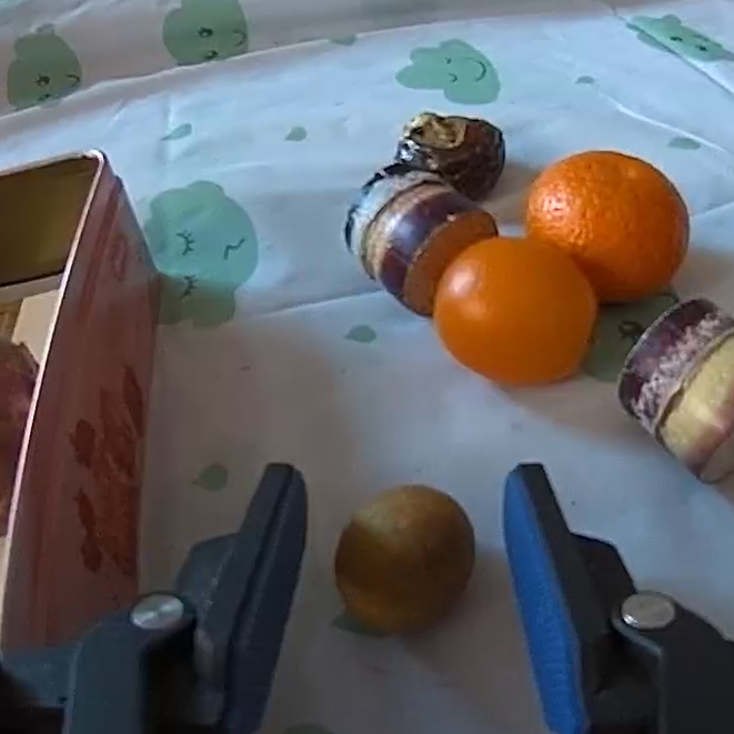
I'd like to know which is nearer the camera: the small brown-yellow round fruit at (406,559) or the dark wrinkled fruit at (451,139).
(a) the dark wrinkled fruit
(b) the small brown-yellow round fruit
b
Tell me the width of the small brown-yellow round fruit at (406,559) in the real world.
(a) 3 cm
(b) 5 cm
a
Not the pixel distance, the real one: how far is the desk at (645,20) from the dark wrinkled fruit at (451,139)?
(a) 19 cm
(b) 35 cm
a
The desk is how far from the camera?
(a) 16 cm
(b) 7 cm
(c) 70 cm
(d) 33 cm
d
